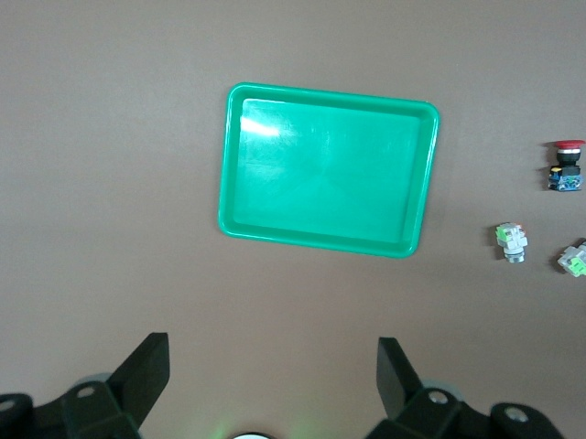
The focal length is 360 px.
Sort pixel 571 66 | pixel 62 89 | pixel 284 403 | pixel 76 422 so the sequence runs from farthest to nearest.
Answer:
pixel 284 403, pixel 62 89, pixel 571 66, pixel 76 422

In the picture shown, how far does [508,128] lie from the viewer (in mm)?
568

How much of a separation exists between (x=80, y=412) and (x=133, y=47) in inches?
24.82

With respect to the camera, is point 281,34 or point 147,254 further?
point 147,254

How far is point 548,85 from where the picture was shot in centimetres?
55.2

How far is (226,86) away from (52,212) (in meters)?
0.394

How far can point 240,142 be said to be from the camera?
1.961 feet

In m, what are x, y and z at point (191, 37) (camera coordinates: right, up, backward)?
(-0.169, 0.302, -0.573)

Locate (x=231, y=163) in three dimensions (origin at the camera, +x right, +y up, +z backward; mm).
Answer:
(-108, 101, -594)

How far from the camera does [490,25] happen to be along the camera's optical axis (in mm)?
541

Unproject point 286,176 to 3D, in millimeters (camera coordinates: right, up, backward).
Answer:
(-17, 80, -604)

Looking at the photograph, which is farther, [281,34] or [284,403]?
[284,403]

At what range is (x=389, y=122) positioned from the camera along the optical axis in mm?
576

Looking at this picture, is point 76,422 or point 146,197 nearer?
point 76,422

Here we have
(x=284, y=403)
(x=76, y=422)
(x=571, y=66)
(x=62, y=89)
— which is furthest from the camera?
(x=284, y=403)

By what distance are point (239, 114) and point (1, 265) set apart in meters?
0.540

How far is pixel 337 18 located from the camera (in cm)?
55.4

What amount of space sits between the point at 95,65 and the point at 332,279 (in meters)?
0.544

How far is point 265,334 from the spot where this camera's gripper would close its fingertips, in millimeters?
519

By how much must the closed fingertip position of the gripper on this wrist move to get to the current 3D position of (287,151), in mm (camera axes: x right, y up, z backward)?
(-3, 183, -432)

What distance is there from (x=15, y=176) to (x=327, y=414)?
73.0 centimetres

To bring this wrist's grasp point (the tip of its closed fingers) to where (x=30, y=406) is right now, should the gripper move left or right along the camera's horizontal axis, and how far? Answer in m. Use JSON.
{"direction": "left", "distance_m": 0.066}

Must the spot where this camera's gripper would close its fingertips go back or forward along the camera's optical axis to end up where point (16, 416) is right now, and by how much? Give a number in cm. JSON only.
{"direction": "back", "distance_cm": 7.1}

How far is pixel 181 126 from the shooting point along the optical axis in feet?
1.968

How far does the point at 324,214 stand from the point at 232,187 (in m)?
0.165

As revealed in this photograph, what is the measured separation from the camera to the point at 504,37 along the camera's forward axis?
0.543 metres

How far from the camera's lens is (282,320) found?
0.654 meters
